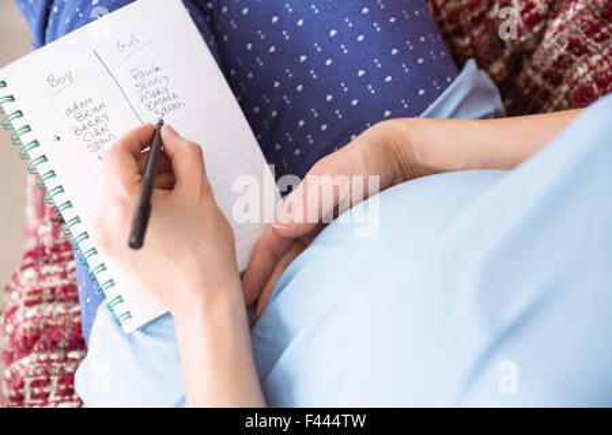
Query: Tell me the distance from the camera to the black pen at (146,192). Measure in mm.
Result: 667
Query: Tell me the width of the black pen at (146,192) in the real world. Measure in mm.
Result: 10
